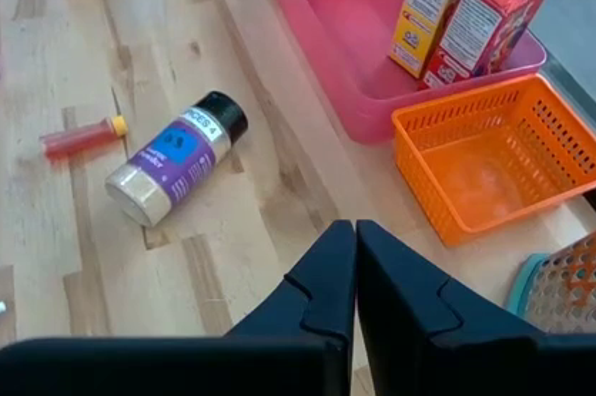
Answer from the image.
Set the gripper width for the purple-labelled jar at x=153, y=183: how wide is it, in inches? Leave out the unit. 1.8
Can you estimate how long the purple-labelled jar at x=153, y=183 is, in inches? Leave out the unit. 4.6
